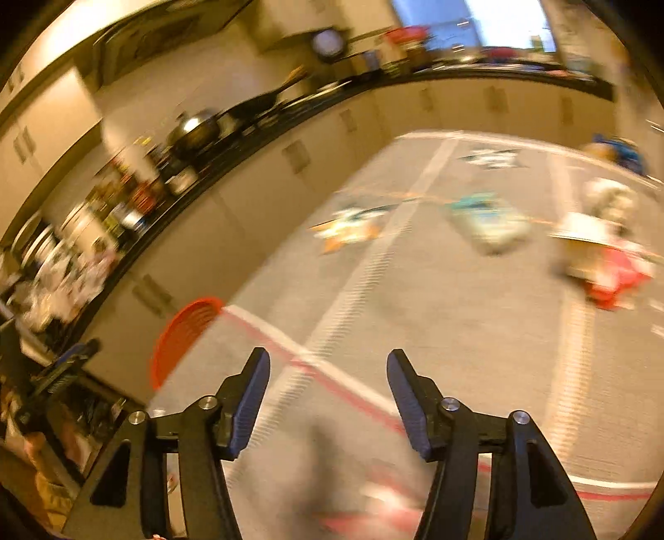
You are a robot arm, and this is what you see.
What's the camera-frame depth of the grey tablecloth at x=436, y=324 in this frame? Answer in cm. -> roughly 18.6 centimeters
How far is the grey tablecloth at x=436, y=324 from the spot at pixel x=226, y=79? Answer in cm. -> roughly 166.5 centimeters
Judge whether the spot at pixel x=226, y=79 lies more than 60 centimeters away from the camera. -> yes
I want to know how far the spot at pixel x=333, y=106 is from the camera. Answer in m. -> roughly 1.037 meters
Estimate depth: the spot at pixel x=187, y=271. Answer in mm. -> roughly 791 millimeters
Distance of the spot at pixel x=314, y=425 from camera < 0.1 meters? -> no
